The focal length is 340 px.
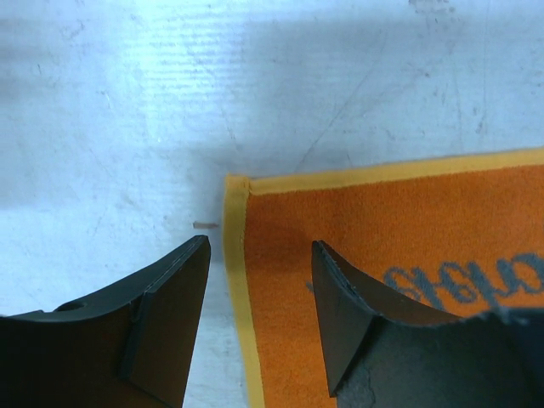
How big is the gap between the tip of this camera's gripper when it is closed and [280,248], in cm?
1.6

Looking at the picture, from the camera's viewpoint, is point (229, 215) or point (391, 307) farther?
point (229, 215)

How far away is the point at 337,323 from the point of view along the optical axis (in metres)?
0.093

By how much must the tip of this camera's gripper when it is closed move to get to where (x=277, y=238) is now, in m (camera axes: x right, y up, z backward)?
(0.008, 0.003, -0.010)

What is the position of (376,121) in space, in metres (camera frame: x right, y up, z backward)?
(0.045, 0.036, -0.140)

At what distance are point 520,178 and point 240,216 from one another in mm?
128

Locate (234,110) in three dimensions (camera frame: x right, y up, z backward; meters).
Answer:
(-0.015, 0.040, -0.138)

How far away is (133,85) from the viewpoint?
0.135m

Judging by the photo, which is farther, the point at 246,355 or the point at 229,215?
the point at 246,355

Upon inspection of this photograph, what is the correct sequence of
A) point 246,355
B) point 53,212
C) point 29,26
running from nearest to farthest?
point 29,26 → point 53,212 → point 246,355

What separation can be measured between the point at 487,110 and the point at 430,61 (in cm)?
3.3

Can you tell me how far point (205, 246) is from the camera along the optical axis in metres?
0.147

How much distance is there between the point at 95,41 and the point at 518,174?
0.613 ft

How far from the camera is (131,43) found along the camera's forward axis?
5.08 inches

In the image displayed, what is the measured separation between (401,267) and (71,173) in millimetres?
161

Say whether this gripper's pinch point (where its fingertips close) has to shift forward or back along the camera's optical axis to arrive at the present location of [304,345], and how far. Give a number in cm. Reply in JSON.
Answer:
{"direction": "forward", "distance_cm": 3.3}

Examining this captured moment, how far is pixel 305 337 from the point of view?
18.0cm

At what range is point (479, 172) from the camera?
14.8 cm

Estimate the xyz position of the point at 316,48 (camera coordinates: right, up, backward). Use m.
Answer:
(0.018, 0.062, -0.130)

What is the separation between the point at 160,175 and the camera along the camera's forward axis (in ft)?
0.487

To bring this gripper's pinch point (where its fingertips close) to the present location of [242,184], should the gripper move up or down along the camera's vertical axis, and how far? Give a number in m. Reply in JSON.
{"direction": "up", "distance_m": 0.028}

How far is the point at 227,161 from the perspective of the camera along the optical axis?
0.480ft

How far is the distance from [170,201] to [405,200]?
10.8 cm

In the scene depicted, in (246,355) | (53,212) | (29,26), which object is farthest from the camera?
(246,355)

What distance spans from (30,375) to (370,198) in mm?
135

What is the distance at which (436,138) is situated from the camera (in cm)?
14.3
